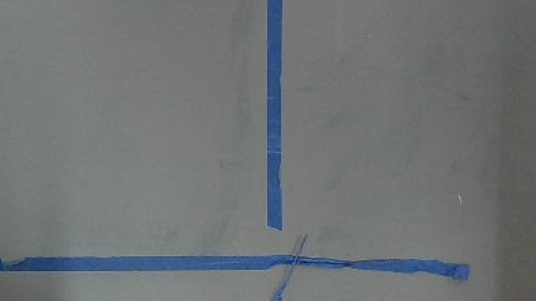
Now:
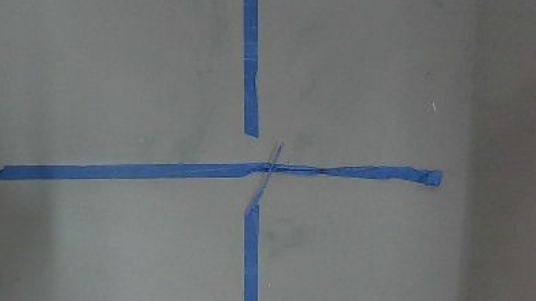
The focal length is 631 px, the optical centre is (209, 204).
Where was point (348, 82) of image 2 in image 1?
[372, 174]
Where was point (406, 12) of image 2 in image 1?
[430, 106]
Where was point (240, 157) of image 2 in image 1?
[264, 250]
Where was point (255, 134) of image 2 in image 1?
[279, 227]
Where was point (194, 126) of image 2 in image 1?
[217, 219]
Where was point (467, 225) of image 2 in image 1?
out of view
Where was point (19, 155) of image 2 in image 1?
[41, 246]
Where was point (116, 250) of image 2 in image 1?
out of view
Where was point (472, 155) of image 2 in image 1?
[500, 248]
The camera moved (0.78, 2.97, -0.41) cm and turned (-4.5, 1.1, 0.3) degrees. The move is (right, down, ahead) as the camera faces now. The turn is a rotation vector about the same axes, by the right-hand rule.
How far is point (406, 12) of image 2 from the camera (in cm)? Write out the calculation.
In image 1: (430, 106)
Lens distortion: small
With the camera's turn undone = (430, 106) rotated by (4.5, -1.1, -0.3) degrees = (419, 54)
Disparity in y = 54 - 12 = 42 px
Pixels from centre = 54 - 204 = -150 px
Depth = (focal length × move down - pixels from centre × move ahead) / disparity = (631 × 2.97 - (-150) × (-0.41)) / 42 = (1874.07 - 61.5) / 42 = 1812.57 / 42 = 43.2 cm
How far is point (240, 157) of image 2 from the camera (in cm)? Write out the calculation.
In image 1: (264, 250)
Lens distortion: small
With the camera's turn undone = (264, 250) rotated by (4.5, -1.1, -0.3) degrees = (252, 200)
Disparity in y = 200 - 157 = 43 px
Pixels from centre = 200 - 204 = -4 px
Depth = (focal length × move down - pixels from centre × move ahead) / disparity = (631 × 2.97 - (-4) × (-0.41)) / 43 = (1874.07 - 1.64) / 43 = 1872.43 / 43 = 43.5 cm
